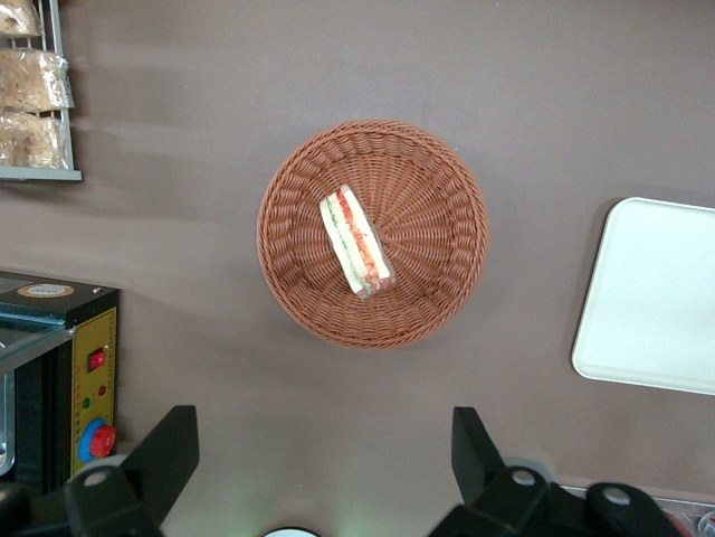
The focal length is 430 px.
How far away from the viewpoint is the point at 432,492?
27.13 inches

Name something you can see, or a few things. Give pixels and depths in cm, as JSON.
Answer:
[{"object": "cream-white tray", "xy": [654, 295], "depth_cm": 61.3}, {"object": "sandwich", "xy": [358, 241], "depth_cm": 51.1}, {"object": "round reddish-brown wicker basket", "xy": [436, 224], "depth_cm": 58.7}]

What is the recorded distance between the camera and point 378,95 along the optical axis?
0.569 m

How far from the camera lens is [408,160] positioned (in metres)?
0.570

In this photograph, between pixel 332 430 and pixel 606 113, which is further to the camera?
pixel 332 430

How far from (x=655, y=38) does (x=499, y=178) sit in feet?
0.837

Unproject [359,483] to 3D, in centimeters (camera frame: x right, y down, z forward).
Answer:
(-0.2, 33.3, 68.8)

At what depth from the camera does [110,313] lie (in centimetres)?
60.3

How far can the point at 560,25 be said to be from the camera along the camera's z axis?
54.9 centimetres

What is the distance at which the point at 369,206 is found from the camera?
22.75 inches

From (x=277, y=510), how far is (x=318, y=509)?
0.221 ft

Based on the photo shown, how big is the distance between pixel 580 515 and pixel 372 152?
0.519 metres

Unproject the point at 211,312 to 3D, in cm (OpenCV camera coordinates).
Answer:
(-21.8, 5.6, 63.3)

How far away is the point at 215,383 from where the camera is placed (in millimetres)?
656

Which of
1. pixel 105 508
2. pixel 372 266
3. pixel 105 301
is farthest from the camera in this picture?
pixel 105 301

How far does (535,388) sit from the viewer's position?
0.650 m

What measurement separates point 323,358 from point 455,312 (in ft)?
0.686
